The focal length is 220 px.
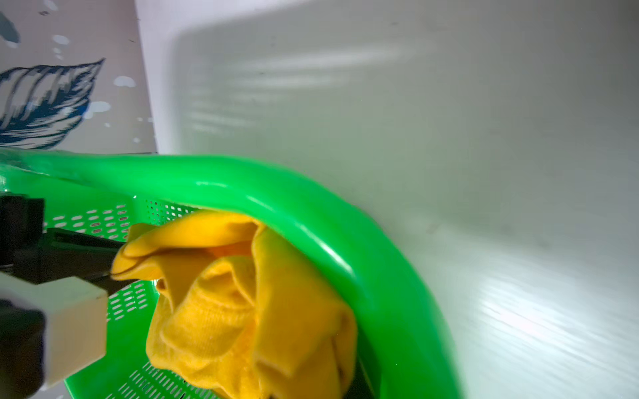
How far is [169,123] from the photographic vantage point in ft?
1.034

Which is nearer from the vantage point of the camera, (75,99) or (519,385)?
(519,385)

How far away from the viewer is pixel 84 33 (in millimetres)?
321

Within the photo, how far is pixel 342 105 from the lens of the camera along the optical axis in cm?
14.2

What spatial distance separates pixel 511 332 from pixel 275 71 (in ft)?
0.681

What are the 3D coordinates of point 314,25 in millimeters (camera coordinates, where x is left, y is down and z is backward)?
(3, -104, -144)

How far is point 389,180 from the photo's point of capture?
132 mm

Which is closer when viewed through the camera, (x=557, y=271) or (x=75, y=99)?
(x=557, y=271)

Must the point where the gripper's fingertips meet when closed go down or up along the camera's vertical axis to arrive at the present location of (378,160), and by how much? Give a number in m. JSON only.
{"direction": "up", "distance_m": 0.071}

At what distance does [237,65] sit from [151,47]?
0.210m

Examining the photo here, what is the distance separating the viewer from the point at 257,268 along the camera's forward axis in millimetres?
79

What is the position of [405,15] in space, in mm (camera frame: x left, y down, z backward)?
(-43, -85, -112)

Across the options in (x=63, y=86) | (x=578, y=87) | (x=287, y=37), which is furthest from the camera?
(x=63, y=86)

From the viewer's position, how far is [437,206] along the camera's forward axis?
118 millimetres

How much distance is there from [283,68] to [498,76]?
0.133m

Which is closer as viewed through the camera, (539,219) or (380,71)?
(539,219)

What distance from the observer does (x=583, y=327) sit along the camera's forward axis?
0.092 metres

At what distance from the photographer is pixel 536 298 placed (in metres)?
0.099

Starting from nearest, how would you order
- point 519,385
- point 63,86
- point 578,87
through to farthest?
point 578,87, point 519,385, point 63,86

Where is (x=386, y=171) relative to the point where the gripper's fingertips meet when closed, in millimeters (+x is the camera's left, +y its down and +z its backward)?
(-39, -65, -37)

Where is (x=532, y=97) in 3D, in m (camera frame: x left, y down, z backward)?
(-0.085, -0.037, -0.089)

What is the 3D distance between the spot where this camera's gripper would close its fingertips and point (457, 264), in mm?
77

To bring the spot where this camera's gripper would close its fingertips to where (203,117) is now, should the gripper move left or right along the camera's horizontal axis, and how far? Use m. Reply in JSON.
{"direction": "left", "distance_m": 0.132}

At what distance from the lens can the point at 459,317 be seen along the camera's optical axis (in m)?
0.121

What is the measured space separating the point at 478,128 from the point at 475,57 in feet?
0.093

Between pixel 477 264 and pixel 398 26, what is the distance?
11.9cm

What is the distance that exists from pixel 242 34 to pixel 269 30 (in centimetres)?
3.5
